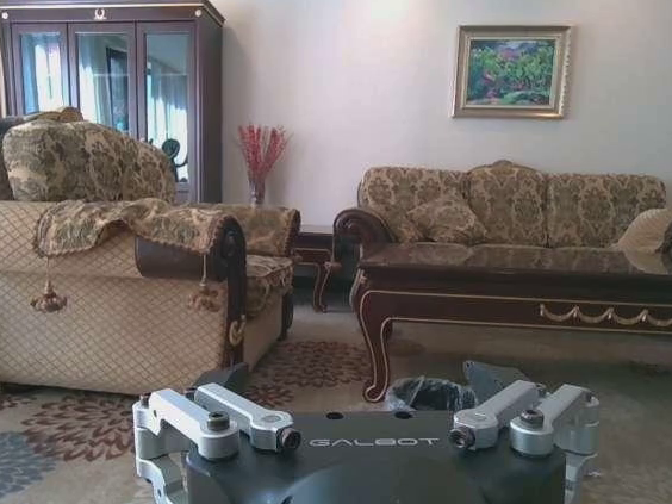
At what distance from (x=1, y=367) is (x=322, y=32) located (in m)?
3.110

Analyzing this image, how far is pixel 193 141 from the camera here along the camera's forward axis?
11.250ft

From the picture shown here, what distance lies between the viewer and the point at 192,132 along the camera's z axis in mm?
3426

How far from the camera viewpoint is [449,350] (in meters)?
2.320

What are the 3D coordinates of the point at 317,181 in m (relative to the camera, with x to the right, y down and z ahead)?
(-0.147, -0.558, 3.765)

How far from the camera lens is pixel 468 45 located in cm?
352.2

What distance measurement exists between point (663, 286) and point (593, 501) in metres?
0.774

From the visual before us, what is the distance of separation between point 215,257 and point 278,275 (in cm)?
54.9

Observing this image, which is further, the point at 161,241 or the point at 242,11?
the point at 242,11

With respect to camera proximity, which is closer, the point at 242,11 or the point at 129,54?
the point at 129,54

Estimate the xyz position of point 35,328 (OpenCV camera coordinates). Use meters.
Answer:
(-1.022, 0.260, 1.574)

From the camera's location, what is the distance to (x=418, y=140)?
143.41 inches

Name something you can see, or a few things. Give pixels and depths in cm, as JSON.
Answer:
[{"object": "bin", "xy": [429, 393], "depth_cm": 121.8}]

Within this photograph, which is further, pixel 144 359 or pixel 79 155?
pixel 79 155

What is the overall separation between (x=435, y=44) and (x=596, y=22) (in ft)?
3.767

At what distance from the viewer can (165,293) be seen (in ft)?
5.008

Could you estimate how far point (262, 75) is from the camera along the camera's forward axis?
12.237ft

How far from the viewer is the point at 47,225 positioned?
4.564 ft
